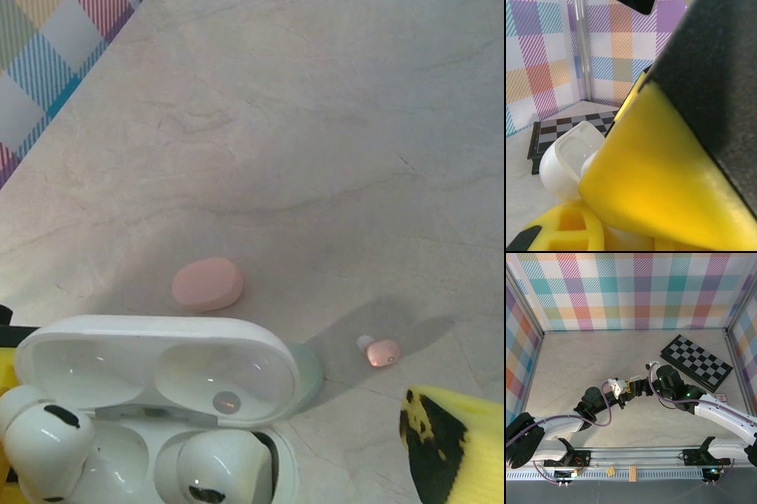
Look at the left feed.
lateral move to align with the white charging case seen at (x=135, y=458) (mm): left: 15
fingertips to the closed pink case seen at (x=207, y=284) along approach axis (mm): 228
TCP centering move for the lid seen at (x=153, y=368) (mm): left: 12, then up: 11
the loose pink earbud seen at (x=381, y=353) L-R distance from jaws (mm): right: 117
